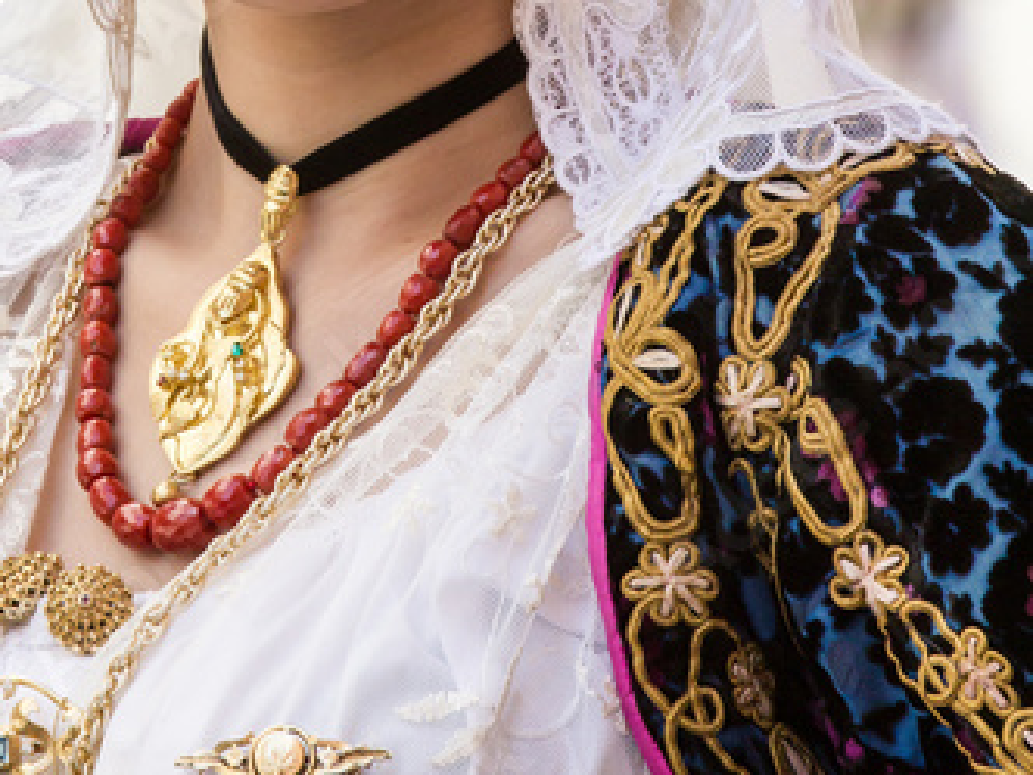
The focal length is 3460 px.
Q1. What is the distance between the black velvet choker located at (374, 129) and the gold pendant located at (228, 353), measured point to point, in meters?
A1. 0.10 m.

Q2. What is the real-world size of the gold pendant located at (228, 353) at its longest, in meters?
A2. 0.12 m.

Q3. What's the actual width across the gold pendant located at (228, 353), in meters?
A3. 0.05 m.

Q4. So how far away from us is the gold pendant located at (228, 353) in this picture, in meters?
A4. 1.24 m.

